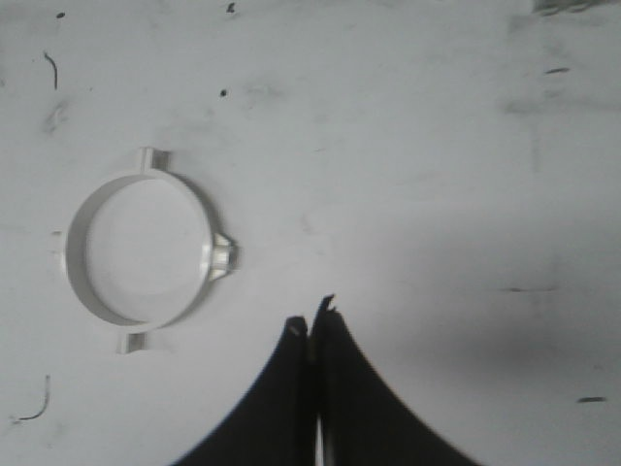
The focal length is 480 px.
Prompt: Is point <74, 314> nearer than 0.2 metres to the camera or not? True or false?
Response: false

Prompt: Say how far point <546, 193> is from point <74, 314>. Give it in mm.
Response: 357 millimetres

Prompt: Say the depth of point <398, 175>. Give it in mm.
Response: 337 millimetres

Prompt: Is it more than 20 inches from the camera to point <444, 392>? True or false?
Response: false

